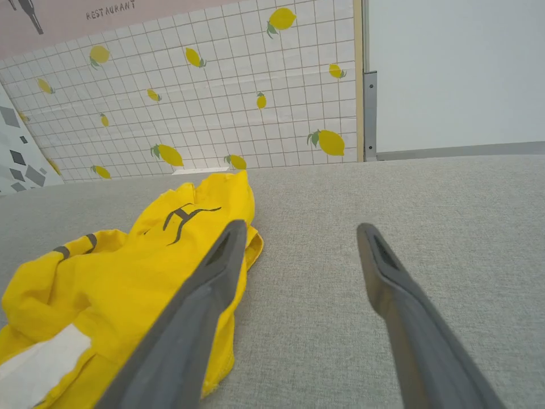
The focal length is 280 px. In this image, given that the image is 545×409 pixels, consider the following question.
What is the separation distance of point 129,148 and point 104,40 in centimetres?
36.0

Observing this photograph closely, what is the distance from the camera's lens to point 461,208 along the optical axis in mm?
265

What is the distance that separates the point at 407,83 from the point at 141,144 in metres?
0.971

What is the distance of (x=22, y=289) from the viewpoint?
0.199 metres

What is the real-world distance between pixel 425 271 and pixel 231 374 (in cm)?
15.4

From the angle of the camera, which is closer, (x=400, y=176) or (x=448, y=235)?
(x=448, y=235)

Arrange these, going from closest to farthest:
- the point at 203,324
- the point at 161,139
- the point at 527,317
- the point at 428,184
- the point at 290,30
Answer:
the point at 203,324, the point at 527,317, the point at 428,184, the point at 290,30, the point at 161,139

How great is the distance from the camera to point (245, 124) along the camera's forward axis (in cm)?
92.3

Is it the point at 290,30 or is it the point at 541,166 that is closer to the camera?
the point at 541,166

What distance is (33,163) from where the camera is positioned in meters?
1.215

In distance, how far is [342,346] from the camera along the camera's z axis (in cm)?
16.9

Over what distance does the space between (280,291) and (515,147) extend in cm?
117.5

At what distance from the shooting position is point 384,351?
16.1cm

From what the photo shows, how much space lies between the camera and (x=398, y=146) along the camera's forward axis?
103.6 centimetres

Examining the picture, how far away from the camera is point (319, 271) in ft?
0.725

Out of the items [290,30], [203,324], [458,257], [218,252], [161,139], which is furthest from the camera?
[161,139]

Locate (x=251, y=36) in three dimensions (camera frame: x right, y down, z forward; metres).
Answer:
(-0.058, -0.469, 0.772)

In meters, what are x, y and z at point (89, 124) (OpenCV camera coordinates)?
(-0.667, -0.292, 1.047)

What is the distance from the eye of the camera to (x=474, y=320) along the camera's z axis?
16.7 centimetres

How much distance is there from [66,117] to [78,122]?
45 millimetres

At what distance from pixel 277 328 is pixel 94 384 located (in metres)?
0.107

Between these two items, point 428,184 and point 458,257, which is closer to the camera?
point 458,257

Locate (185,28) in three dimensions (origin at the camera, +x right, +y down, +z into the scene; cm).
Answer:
(-24.6, -50.1, 79.8)
